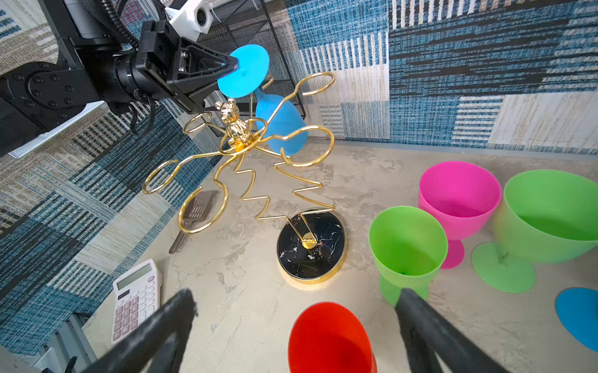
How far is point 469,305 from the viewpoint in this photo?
0.32 m

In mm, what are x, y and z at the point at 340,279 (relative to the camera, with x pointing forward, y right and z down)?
(402, 86, 171)

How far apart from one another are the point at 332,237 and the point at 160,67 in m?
0.39

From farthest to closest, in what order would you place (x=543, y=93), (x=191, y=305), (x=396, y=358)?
1. (x=543, y=93)
2. (x=396, y=358)
3. (x=191, y=305)

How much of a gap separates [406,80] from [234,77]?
1.288 feet

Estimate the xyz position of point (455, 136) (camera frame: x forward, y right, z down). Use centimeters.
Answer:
(50.6, 38.6, -10.7)

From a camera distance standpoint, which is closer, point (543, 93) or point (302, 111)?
point (543, 93)

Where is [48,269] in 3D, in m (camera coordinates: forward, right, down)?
(0.537, -0.631, 0.205)

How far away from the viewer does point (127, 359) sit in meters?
0.06

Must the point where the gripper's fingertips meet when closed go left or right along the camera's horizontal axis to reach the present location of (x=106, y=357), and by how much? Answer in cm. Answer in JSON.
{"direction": "left", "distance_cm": 5.3}

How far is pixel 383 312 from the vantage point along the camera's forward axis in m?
0.35

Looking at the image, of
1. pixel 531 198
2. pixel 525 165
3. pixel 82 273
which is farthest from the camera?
pixel 82 273

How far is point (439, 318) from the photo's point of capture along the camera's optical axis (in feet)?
0.24

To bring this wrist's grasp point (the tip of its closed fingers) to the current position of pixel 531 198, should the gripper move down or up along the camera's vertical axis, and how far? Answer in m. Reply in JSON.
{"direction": "up", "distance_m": 0.034}

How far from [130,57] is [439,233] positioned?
43.6 cm

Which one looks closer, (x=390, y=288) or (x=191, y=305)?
(x=191, y=305)

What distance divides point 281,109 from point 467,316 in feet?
1.34

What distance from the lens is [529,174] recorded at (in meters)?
0.24

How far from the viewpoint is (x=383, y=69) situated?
0.48 meters

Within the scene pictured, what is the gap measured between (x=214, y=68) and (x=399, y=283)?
0.34 meters

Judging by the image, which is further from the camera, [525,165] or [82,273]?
[82,273]

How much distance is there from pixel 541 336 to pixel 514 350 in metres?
0.04

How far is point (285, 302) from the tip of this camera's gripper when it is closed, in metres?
0.36

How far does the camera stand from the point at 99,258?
618 mm

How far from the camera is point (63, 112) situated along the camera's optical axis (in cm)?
24.9

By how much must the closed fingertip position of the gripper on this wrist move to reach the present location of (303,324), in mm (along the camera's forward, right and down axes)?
(142, 10, 98)

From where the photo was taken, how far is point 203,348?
0.41m
